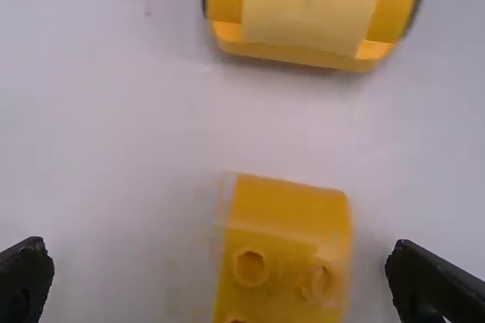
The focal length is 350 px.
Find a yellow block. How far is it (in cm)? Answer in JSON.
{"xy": [280, 274], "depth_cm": 8.4}
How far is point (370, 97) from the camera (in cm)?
11.3
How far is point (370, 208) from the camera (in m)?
0.106
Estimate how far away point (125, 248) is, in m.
0.111
